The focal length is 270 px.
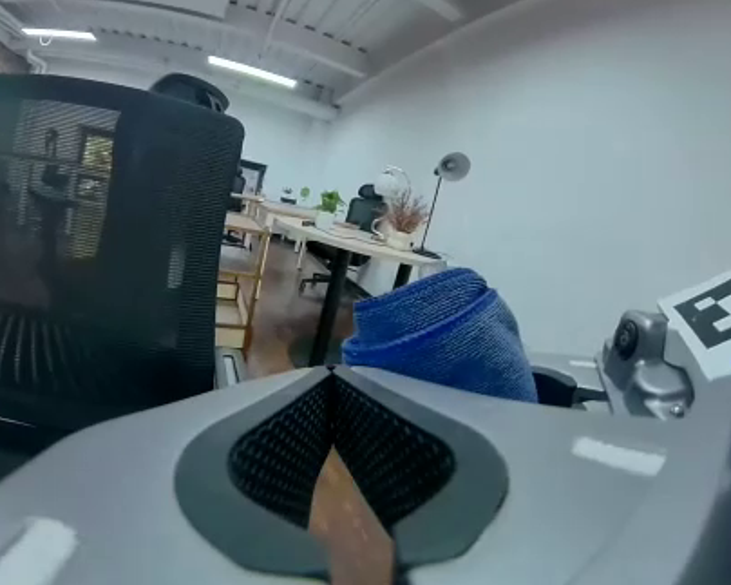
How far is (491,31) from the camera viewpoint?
1455 mm

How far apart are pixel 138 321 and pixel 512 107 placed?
2.135 meters

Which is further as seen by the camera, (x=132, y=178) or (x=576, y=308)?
(x=576, y=308)

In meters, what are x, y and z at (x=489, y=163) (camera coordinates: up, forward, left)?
(0.834, 1.676, -0.868)

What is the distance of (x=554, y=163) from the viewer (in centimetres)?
131.4

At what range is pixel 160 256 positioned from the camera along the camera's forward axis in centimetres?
27.6

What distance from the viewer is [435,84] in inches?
79.73

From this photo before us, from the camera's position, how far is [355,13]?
1.988 m

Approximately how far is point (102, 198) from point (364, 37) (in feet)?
11.930

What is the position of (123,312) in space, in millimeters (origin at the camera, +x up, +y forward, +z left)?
(-37, 259, 284)

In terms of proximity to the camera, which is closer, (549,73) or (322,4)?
(549,73)

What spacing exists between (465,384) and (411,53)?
320.7 centimetres

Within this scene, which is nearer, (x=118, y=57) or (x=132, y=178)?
(x=132, y=178)

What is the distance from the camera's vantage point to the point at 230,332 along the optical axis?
51.04 inches

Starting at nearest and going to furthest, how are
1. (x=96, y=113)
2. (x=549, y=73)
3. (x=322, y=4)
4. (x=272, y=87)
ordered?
(x=96, y=113) → (x=549, y=73) → (x=322, y=4) → (x=272, y=87)

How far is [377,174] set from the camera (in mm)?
2795

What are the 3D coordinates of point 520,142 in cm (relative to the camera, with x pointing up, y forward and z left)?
(89.3, 147.5, -101.0)

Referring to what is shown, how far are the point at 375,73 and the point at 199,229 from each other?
350.3 cm

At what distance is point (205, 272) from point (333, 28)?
3.598 metres

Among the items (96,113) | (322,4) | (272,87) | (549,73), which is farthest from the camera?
(272,87)

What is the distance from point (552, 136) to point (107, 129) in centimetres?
191.7

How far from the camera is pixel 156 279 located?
0.903ft

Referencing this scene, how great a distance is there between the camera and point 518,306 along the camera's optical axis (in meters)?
1.551
